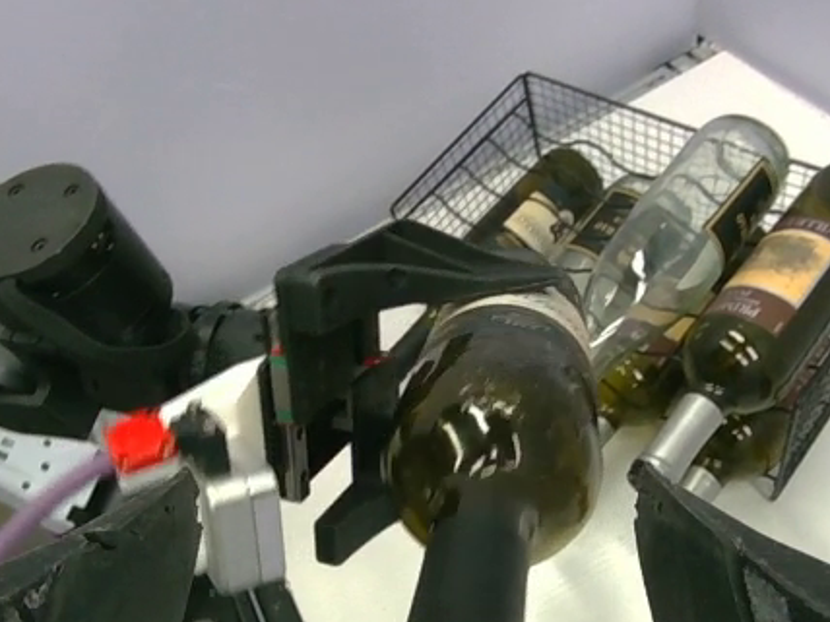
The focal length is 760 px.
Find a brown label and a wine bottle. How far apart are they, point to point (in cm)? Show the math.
Brown label: at (788, 262), depth ≈ 50.0 cm
Wine bottle: at (681, 233), depth ≈ 54.5 cm
Offset across the image ≈ 6.4 cm
Depth offset = 54.5 − 50.0 = 4.5 cm
Total distance = √(offset across the image² + depth offset²) = √(6.4² + 4.5²) = 7.8 cm
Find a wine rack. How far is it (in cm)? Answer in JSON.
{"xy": [540, 115], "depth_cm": 90.6}
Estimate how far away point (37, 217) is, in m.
0.288
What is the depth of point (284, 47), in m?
0.706
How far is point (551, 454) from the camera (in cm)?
24.1
